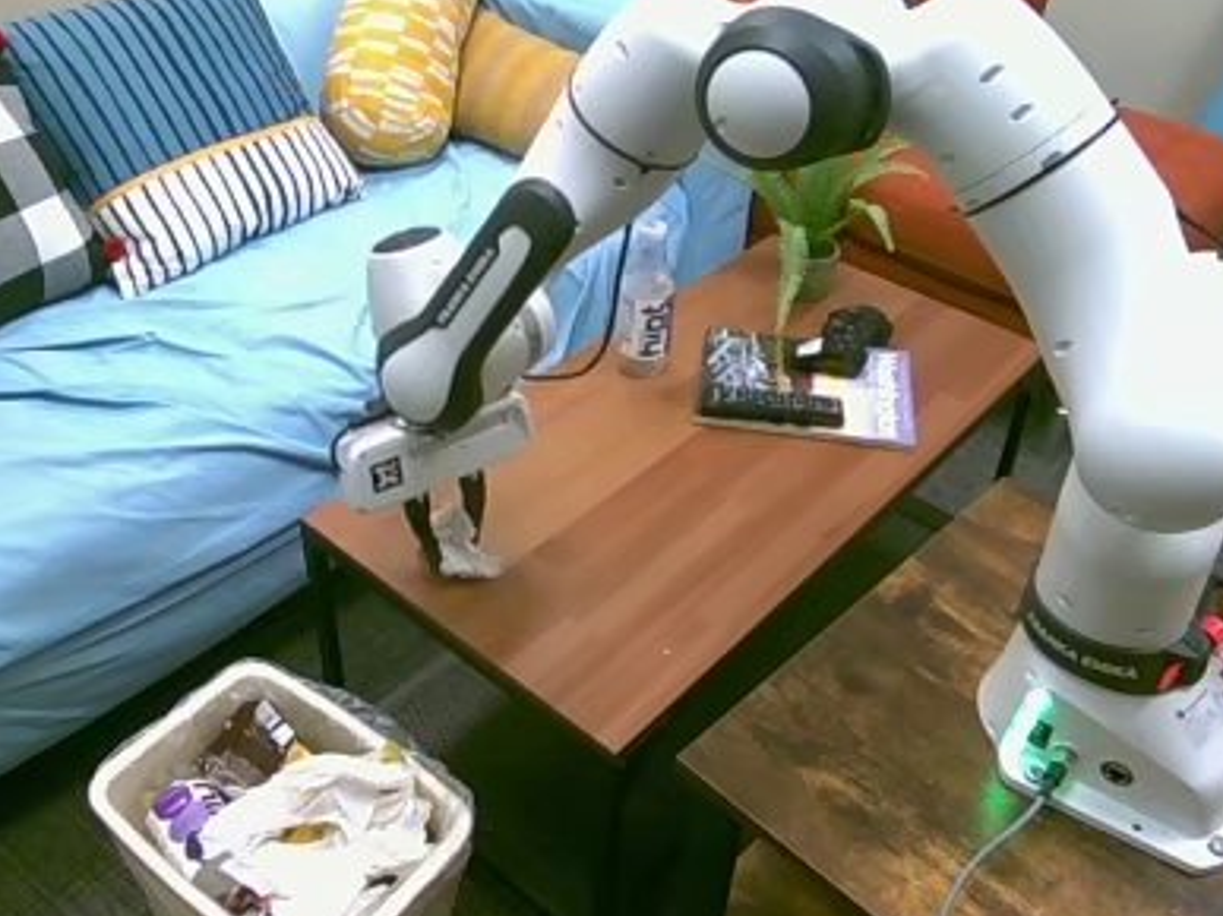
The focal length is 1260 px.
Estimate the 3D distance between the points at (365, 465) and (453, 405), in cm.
18.5
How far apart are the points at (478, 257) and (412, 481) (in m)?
0.317
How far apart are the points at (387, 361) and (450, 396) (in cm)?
6.3
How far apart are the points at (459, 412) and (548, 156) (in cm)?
22.4
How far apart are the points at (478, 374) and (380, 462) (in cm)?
21.6
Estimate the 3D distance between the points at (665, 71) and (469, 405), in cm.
31.5
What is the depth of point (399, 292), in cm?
110.6
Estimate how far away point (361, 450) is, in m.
1.158
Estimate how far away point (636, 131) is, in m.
0.897
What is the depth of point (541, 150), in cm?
93.8
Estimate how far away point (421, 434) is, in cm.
118.4
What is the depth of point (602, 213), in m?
0.934
